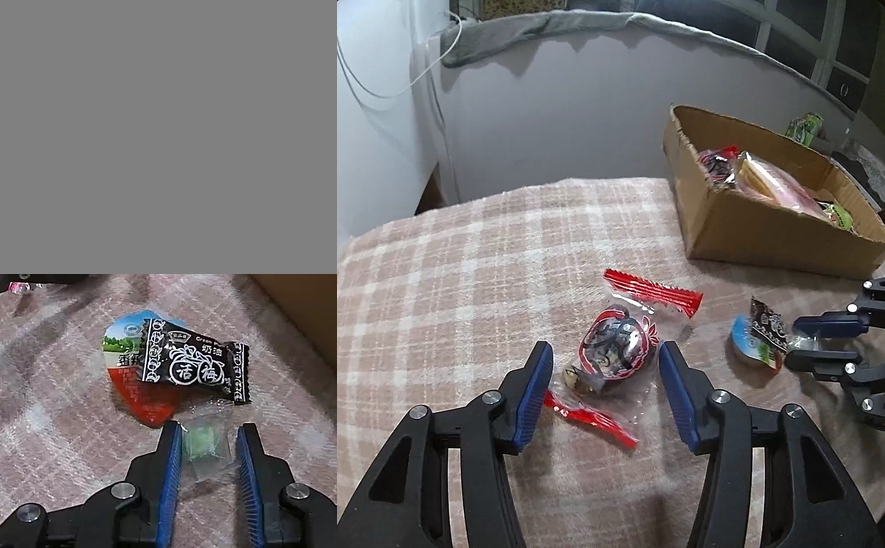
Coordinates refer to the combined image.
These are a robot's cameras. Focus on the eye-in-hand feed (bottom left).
[request] closer one? the black packet near (192, 362) / the point at (71, 346)
[reply] The black packet near (192, 362)
[request] The point at (199, 515): less than 8.3 centimetres from camera? (Y/N)
[reply] N
[request] For this image, determine the depth of the point at (92, 434). A rough figure will do.
[reply] 13 centimetres
[request] Tell me the distance from the viewpoint to the point at (40, 312). A rough figure will do.
[reply] 16 centimetres
